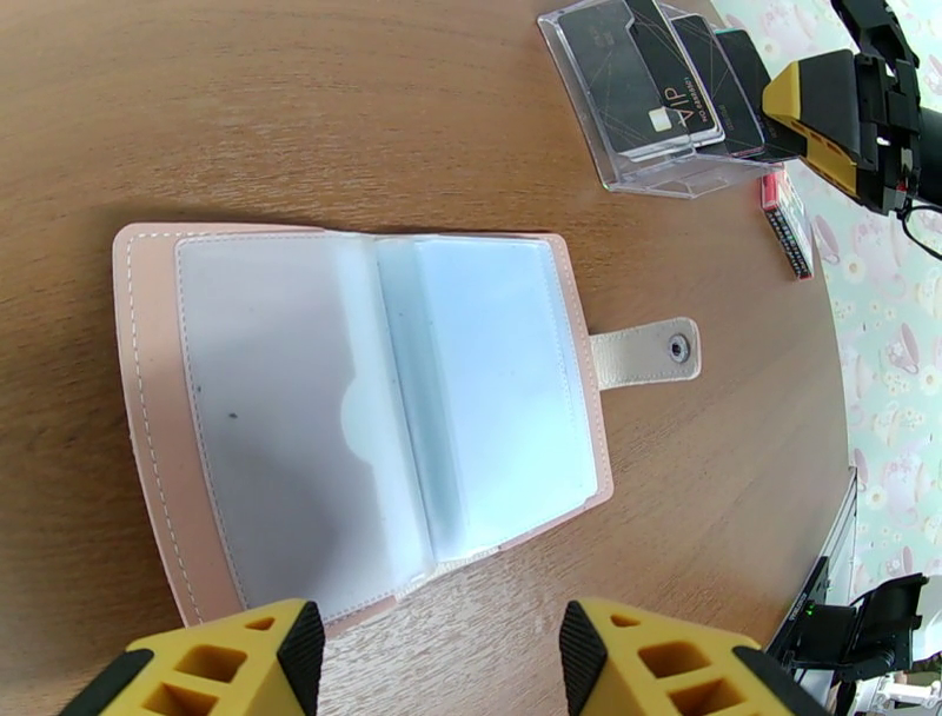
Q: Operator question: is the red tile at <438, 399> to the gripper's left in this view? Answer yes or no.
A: not in view
Q: In the left-right direction, how far is the card holder at <353, 412> from the fingers, in cm? Digits only. Count right as positive.
A: -2.7
